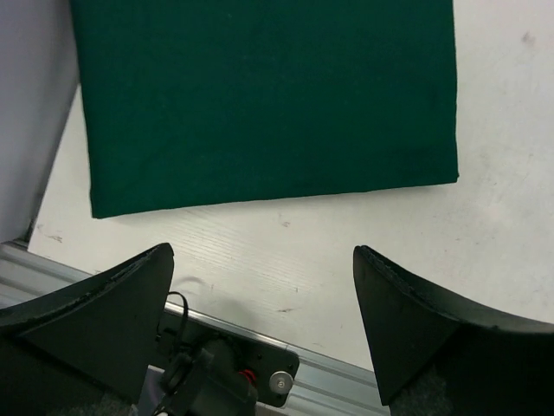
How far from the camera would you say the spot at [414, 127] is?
about 0.338 metres
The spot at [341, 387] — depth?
about 0.419 metres
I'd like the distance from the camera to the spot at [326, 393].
about 0.419 metres
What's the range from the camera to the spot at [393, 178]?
about 0.333 metres
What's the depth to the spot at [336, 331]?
about 0.414 metres
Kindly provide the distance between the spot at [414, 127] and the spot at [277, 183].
about 0.148 metres
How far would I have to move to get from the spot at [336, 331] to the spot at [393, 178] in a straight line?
about 0.201 metres
